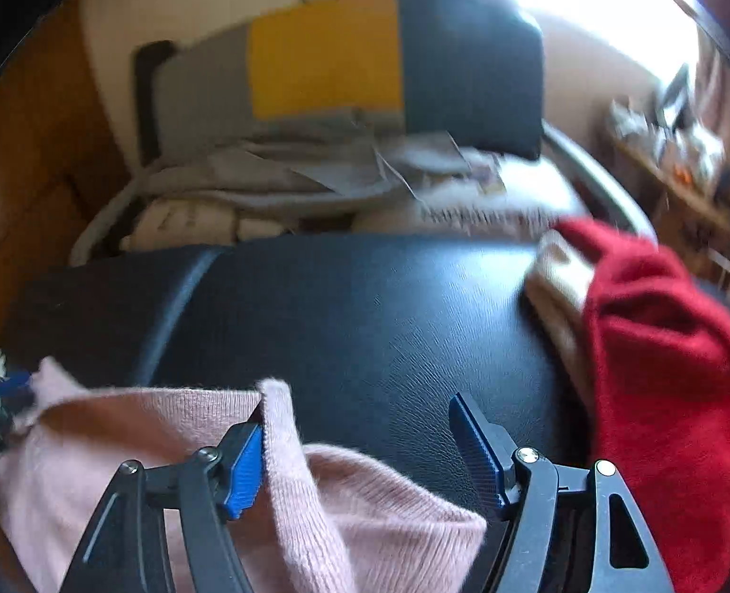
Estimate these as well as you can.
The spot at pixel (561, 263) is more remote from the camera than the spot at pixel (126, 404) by 72 mm.
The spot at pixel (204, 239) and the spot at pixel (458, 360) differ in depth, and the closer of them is the spot at pixel (458, 360).
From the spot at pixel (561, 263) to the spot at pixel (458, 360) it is 123 mm.
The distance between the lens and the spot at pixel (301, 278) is 246 mm.
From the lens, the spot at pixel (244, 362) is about 197 mm away.
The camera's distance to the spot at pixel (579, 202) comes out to 475 mm.
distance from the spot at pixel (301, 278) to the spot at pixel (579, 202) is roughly 587 mm
